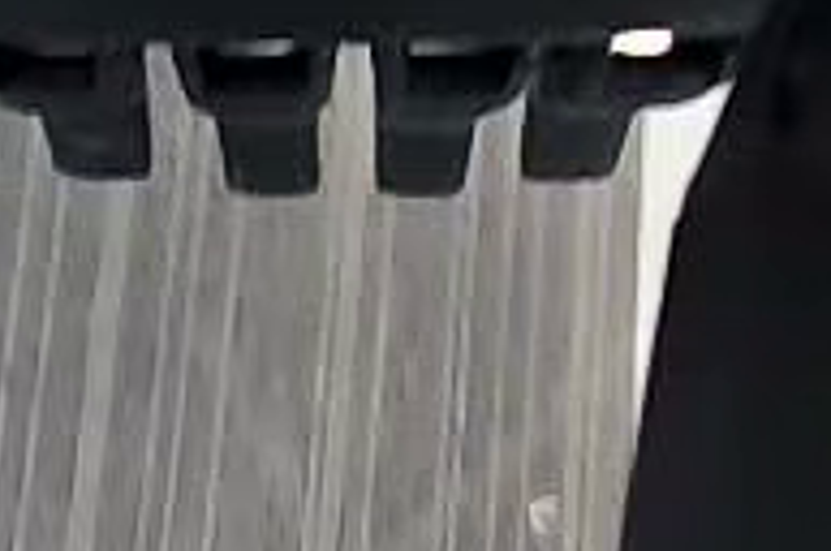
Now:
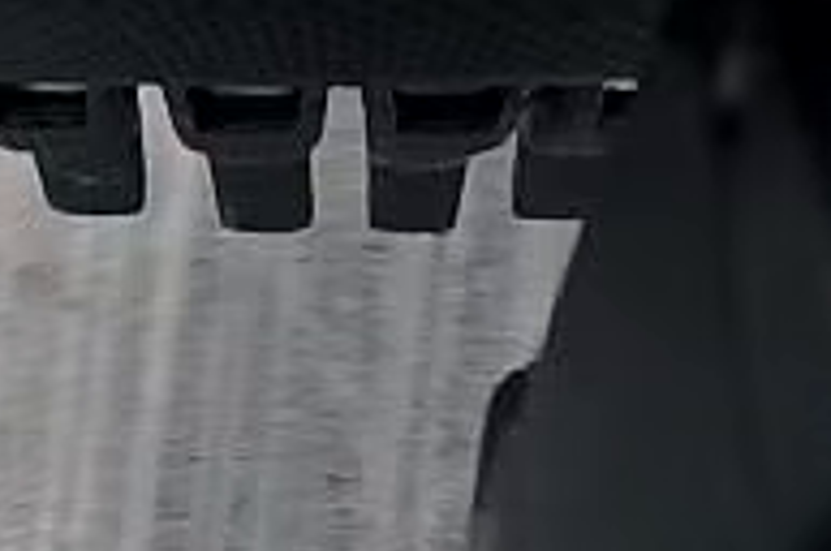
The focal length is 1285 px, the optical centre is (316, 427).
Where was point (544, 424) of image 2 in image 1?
on the gripper
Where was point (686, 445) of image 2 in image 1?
on the gripper
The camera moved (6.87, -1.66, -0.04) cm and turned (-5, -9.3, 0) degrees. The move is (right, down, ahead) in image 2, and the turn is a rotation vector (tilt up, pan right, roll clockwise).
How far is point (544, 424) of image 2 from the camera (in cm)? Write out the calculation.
In image 1: it moves with the camera, so can't triangulate
Depth by eye ≈ 6.4 cm
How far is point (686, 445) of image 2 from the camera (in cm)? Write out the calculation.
In image 1: it moves with the camera, so can't triangulate
Depth by eye ≈ 5.3 cm
